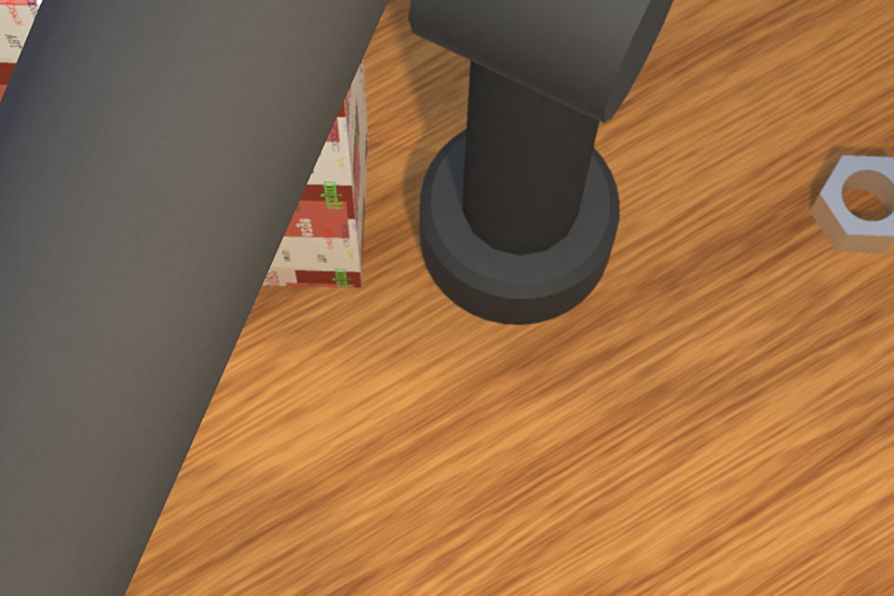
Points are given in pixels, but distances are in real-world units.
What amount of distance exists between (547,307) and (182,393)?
0.374 meters

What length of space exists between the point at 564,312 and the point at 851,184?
0.401 ft

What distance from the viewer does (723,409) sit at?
0.588m

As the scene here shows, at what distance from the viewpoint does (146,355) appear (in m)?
0.208

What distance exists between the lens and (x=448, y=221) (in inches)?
22.62

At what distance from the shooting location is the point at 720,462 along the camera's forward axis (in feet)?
1.906

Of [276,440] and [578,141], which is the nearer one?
[578,141]

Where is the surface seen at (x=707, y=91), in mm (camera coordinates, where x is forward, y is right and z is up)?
(634, 102, 81)

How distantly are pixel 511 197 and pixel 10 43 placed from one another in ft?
0.556

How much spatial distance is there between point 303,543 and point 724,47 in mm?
255

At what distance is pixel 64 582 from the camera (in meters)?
0.214

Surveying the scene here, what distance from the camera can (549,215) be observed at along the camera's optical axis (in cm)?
54.2

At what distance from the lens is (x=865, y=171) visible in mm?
606

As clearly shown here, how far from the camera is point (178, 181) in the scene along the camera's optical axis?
20.3cm

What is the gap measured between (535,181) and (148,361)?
314 millimetres

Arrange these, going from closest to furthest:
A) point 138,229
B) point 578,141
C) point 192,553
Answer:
point 138,229 → point 578,141 → point 192,553

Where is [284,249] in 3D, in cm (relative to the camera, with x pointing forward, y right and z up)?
(56.8, -5.7, 1.7)

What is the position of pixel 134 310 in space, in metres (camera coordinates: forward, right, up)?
(0.205, -0.040, -0.002)

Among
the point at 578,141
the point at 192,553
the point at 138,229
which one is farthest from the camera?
the point at 192,553

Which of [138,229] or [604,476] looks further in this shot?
[604,476]

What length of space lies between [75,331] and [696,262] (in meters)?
0.428

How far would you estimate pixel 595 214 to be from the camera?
57.6 centimetres
